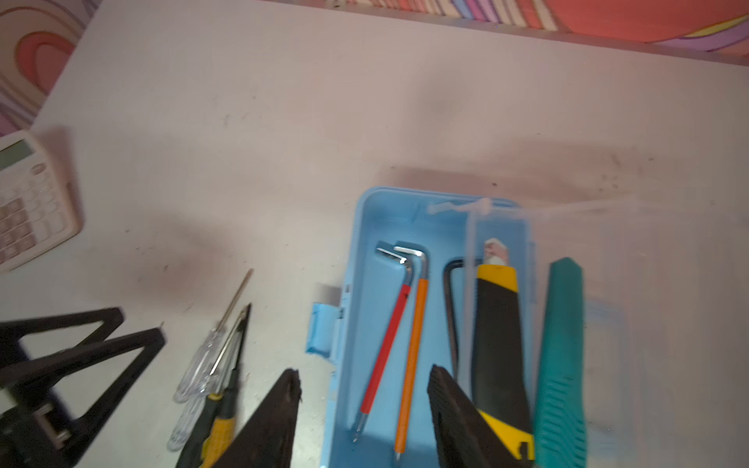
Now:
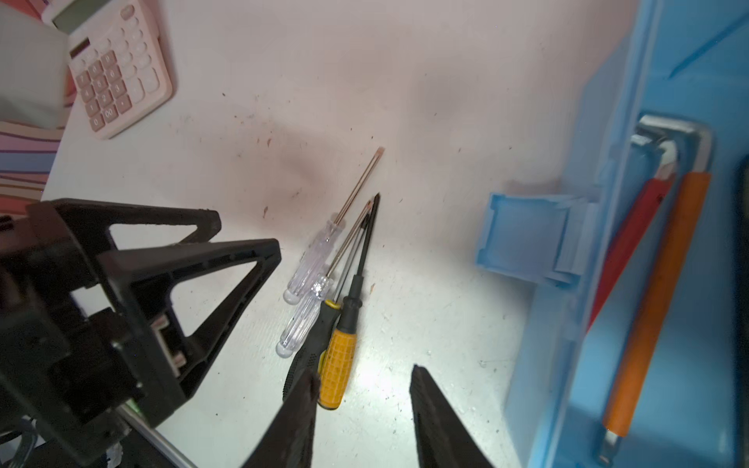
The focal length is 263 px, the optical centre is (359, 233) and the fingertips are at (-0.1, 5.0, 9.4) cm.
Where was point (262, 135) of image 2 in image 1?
[160, 263]
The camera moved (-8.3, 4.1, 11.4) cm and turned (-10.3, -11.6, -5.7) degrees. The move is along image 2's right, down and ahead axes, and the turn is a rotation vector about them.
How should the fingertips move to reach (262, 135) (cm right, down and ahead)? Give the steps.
Same point in image 1: (160, 263)
Lens distortion: small, but non-square pixels can throw off triangulation
Estimated depth: about 25.9 cm
Right of the camera: about -9.6 cm
Down from the camera: about -9.0 cm
Offset = (right, down, depth) - fingertips = (-9.6, -9.0, 25.9) - (-0.1, 5.0, 9.4) = (-9.5, -14.0, 16.5) cm
Would the fingertips close on that exact spot? no
